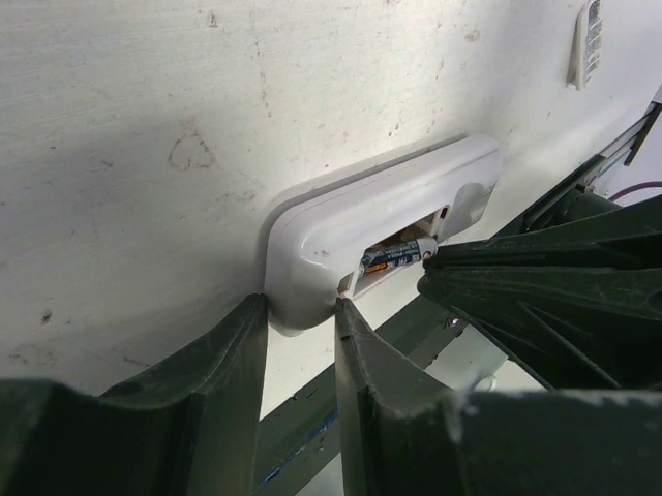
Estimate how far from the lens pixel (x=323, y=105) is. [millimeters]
128 mm.

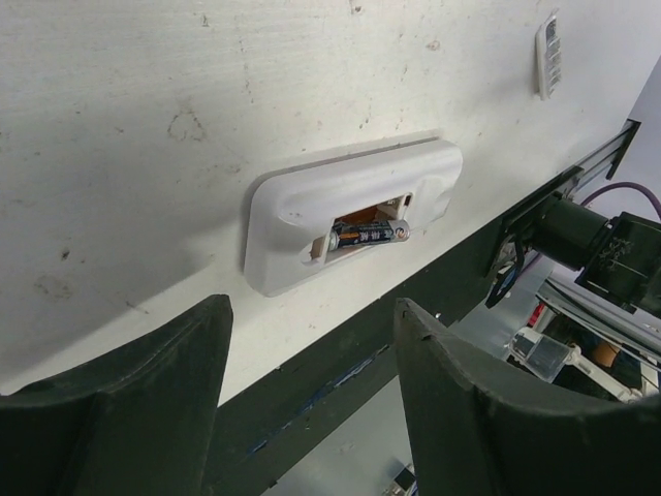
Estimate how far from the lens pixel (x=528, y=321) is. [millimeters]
945 mm.

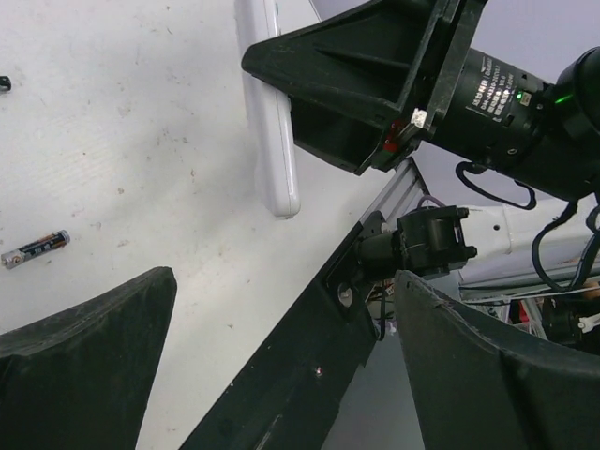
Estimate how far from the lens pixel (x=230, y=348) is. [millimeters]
375 mm.

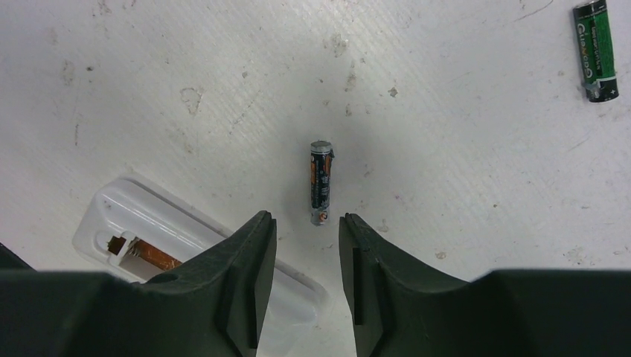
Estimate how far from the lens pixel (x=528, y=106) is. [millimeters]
151 mm.

